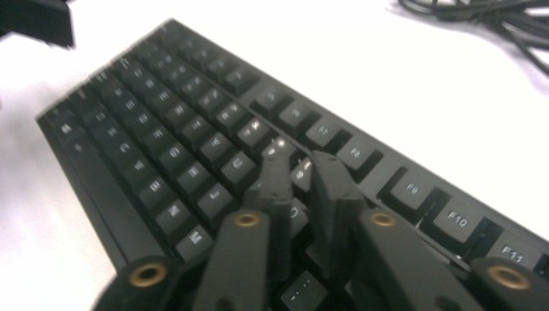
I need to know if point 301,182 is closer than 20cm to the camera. Yes
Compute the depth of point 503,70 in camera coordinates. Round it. 16cm
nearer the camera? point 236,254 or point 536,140 Point 236,254
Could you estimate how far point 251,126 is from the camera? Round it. 15cm
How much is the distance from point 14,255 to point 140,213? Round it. 9cm
